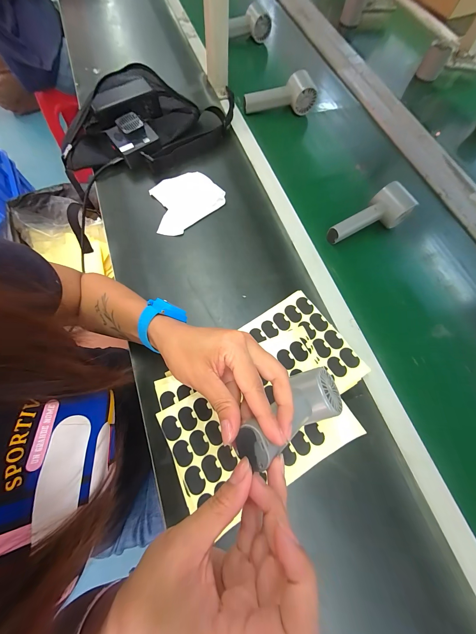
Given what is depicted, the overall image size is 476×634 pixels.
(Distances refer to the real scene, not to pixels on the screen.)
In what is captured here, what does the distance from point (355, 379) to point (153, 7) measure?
3.695 feet

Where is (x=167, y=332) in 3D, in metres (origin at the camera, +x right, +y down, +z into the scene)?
(-0.065, 0.014, 0.217)

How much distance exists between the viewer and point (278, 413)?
7.14 inches

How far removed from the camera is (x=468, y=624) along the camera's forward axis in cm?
24.4

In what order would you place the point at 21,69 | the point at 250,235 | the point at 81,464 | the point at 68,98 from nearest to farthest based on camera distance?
1. the point at 81,464
2. the point at 250,235
3. the point at 21,69
4. the point at 68,98

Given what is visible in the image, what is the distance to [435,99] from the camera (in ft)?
2.222

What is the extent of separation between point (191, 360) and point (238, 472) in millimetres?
86

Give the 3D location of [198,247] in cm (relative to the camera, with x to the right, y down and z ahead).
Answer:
(-7.0, -12.2, 41.1)

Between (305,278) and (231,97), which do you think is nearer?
(305,278)

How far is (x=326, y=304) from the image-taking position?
35.9 cm

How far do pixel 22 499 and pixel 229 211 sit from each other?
0.447 m

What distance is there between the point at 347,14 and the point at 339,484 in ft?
4.055

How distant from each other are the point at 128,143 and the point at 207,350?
481 millimetres

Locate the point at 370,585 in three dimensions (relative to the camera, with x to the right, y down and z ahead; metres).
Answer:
(0.152, 0.309, 0.268)

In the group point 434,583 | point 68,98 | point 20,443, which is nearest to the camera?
point 20,443

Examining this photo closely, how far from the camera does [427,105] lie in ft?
2.331

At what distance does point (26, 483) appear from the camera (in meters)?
0.175

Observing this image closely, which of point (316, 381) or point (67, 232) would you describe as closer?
point (316, 381)

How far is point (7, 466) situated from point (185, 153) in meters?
0.528

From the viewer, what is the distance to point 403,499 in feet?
0.919

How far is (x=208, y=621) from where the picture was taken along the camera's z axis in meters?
0.108

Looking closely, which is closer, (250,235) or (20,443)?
(20,443)

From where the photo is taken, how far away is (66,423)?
201 millimetres
